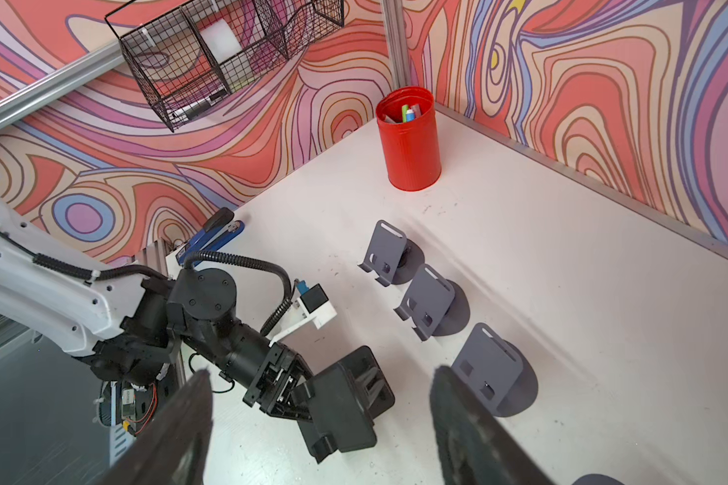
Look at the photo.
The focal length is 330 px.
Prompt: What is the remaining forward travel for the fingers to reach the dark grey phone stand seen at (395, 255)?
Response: 14.3 inches

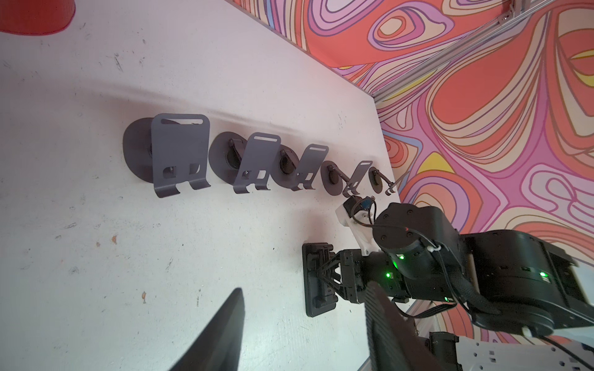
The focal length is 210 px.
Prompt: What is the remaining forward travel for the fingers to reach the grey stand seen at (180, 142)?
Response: 6.1 inches

